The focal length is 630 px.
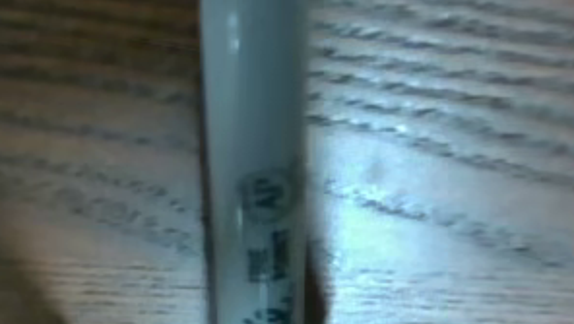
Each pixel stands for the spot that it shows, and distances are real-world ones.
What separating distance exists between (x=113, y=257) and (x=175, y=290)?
1.1 cm

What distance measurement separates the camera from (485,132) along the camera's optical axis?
0.281 ft

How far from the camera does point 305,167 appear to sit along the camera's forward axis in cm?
8.0

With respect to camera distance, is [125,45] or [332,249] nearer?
[125,45]

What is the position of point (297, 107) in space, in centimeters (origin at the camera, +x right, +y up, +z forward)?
(0.1, 0.6, 7.3)

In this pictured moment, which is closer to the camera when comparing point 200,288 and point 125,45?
point 125,45

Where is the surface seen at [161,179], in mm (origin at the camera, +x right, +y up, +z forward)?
(-16, -2, 80)

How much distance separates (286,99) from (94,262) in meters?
0.037

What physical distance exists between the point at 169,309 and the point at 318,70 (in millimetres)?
42

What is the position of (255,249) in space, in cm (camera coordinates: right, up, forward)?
(-0.4, -1.1, 7.9)

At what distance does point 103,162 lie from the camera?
0.077 metres

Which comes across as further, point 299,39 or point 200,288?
point 200,288

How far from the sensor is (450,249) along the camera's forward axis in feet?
0.315

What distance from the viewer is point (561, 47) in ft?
0.265

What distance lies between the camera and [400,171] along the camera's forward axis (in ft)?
0.283

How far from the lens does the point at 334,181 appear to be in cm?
8.5

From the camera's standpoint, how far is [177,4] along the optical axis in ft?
0.222

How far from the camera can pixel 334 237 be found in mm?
91
